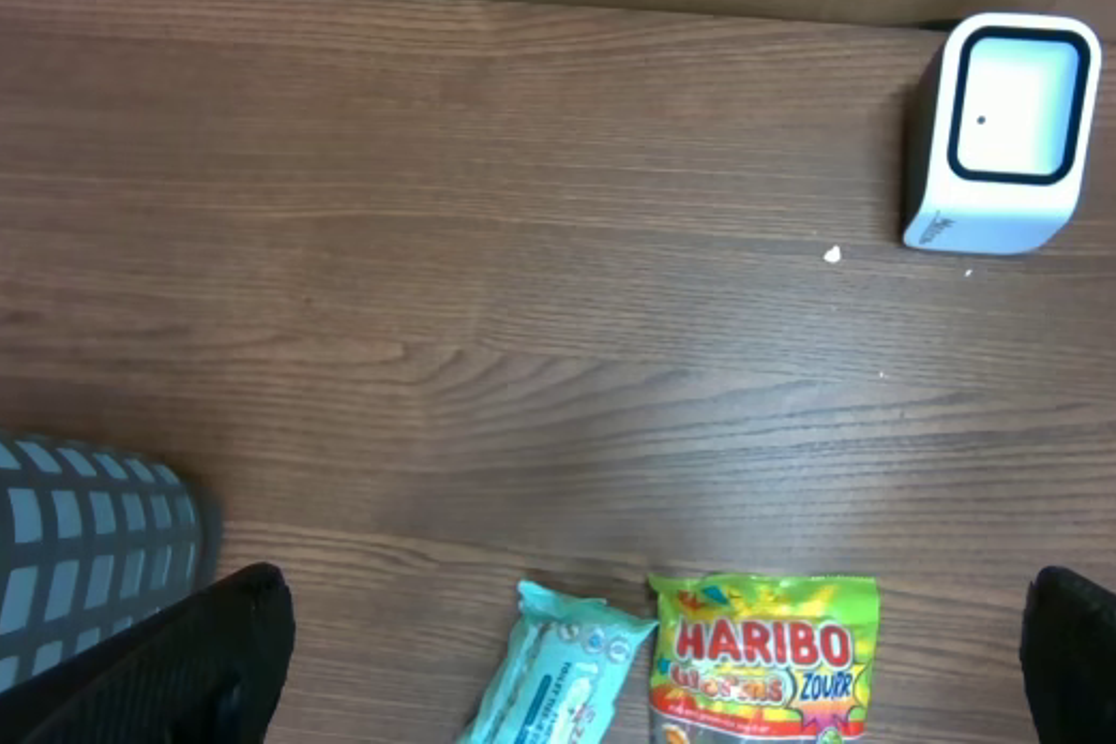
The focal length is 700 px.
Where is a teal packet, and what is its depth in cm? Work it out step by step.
Position in the image: (547, 704)
Endpoints: (503, 660), (613, 703)
Span in pixels = sqrt((613 - 503)^2 + (703 - 660)^2) = 118 px
True span: about 6.7 cm
Depth = focal length * true span / span in pixels = 700 * 6.7 / 118 = 39.7 cm
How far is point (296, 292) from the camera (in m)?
0.467
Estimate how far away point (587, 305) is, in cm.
46.2
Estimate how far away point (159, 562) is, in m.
0.365
